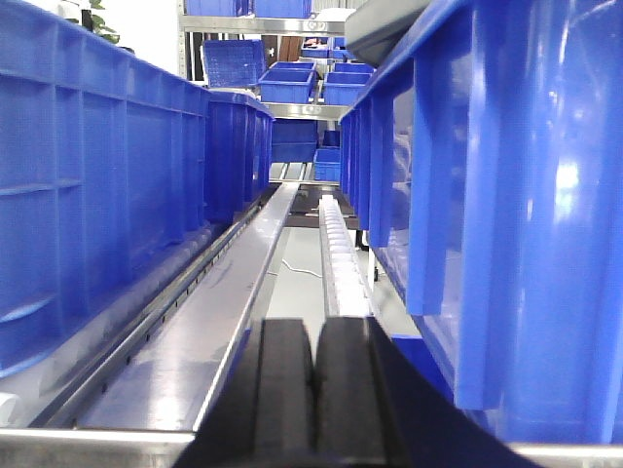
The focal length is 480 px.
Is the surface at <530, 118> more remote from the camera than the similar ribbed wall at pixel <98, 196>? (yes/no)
No

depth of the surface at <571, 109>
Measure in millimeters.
149 mm

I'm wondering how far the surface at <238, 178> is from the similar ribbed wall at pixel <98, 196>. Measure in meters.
0.390 m

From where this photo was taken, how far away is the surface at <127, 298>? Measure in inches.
12.9 in

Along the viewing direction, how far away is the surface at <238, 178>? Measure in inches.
26.8 in

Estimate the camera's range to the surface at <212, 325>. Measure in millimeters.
297 mm

